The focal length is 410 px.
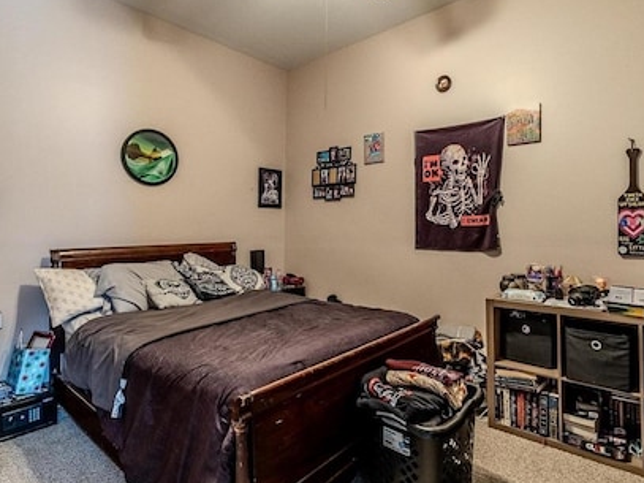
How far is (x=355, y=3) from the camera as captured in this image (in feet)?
10.7

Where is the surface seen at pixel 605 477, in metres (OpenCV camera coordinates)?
(1.51, 1.24, 2.23)

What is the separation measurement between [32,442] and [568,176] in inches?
150

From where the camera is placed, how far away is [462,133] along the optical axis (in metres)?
3.21

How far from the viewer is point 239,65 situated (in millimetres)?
4177

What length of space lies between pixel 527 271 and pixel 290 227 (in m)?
2.55

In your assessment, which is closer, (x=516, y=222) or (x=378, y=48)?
(x=516, y=222)

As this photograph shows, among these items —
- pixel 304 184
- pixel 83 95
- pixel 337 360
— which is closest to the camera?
pixel 337 360

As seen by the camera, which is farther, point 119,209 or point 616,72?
point 119,209

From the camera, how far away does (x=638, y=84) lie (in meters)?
2.45

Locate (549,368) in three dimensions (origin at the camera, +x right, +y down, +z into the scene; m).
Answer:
(1.42, 0.78, 2.57)

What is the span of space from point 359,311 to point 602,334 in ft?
4.63

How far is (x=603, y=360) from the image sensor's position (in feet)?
7.63

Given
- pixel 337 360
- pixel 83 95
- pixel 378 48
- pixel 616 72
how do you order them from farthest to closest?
pixel 378 48 > pixel 83 95 > pixel 616 72 > pixel 337 360

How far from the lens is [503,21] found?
9.76ft

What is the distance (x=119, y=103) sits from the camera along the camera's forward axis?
3.31 metres

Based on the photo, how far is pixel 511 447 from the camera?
2528 millimetres

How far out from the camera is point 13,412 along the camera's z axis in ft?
8.57

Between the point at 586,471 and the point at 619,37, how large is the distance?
8.55 feet

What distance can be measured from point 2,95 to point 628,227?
4177 millimetres

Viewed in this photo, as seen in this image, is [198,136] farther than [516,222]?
Yes

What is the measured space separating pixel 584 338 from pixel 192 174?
11.0 ft

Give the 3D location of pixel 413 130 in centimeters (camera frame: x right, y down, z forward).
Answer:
(82, -99, 356)
